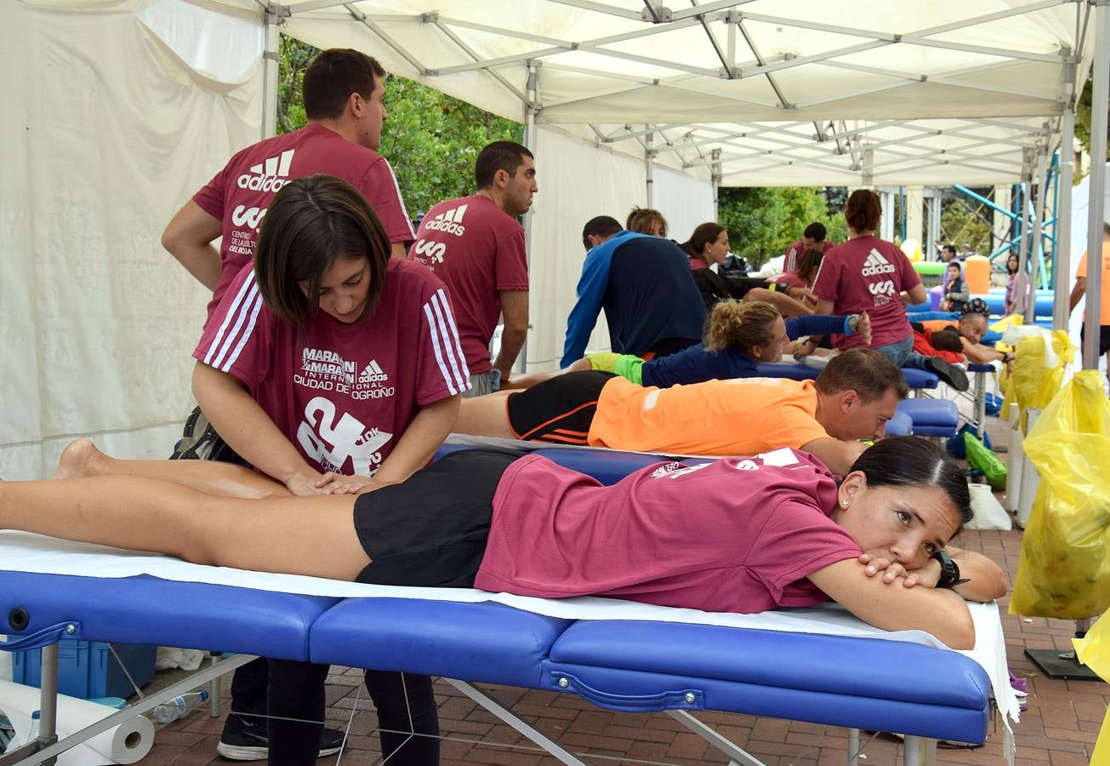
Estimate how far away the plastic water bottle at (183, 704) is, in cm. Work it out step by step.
Opposite edges: (151, 719), (208, 694)
Real span ≈ 15.6 cm
Apparent span = √((208 - 151)² + (719 - 694)²) = 62 px
Focal length ≈ 1080 px
Distance from the camera = focal length × real span / apparent span = 1080 × 15.6 / 62 = 271.7 cm
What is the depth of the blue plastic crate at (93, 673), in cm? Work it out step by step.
Opposite edges: (11, 663), (155, 674)
Real span ≈ 35.6 cm
Apparent span = √((155 - 11)² + (674 - 663)²) = 144 px
Distance from the camera = focal length × real span / apparent span = 1080 × 35.6 / 144 = 267.0 cm
